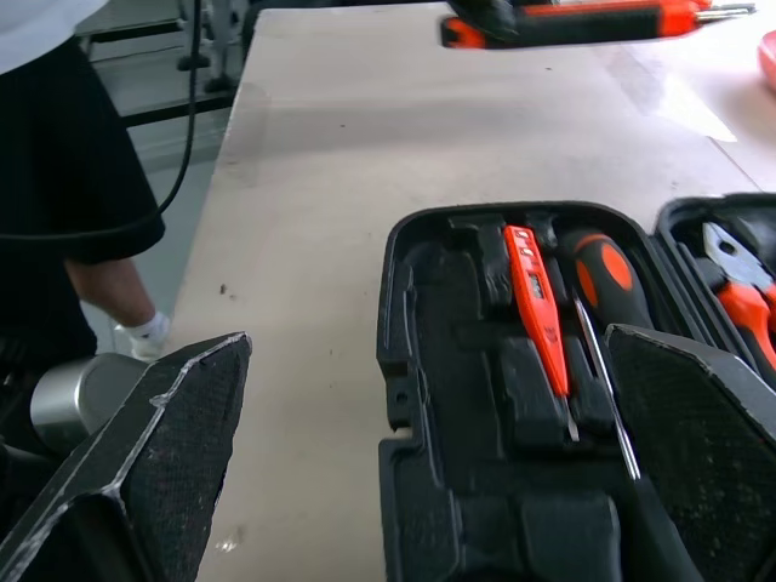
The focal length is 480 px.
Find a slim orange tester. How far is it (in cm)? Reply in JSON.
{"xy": [540, 323], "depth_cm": 21.7}
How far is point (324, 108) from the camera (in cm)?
39.9
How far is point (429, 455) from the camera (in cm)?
18.3
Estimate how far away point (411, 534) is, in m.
0.164
